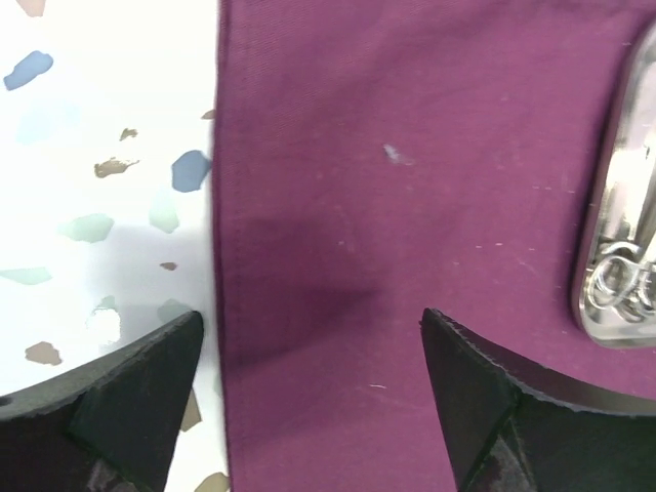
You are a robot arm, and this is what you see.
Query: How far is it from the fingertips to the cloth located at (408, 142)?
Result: 7.8 cm
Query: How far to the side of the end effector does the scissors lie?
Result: 16.4 cm to the right
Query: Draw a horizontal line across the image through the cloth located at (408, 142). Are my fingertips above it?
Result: no
